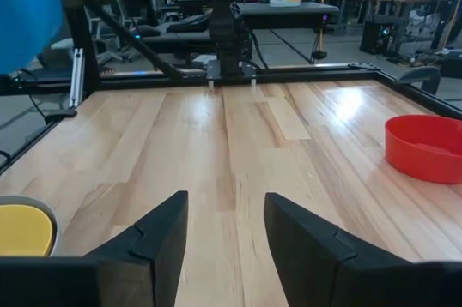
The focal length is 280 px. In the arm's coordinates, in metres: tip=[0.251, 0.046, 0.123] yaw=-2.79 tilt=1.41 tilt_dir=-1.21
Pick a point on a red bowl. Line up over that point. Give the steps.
Red bowl: at (434, 143)
Where the gripper would land: below the image
Error right in the image ~ 0.308 m
Error up in the image ~ 0.263 m
Image right, in the arm's axes = (cos(yaw), sin(yaw)) = (cos(-2.79), sin(-2.79)) = (-0.939, -0.344)
Image up, in the arm's axes = (-sin(yaw), cos(yaw)) = (0.344, -0.939)
Move = error right * image right + error up * image up = 0.308 * (-0.939, -0.344) + 0.263 * (0.344, -0.939) = (-0.199, -0.353) m
Target = tip + move = (0.251, 0.046) + (-0.199, -0.353) = (0.052, -0.307) m
Distance to move = sqrt((-0.199)**2 + (-0.353)**2) = 0.405 m
Lined up before the move (within 0.02 m)? 0.405 >= 0.02, so no
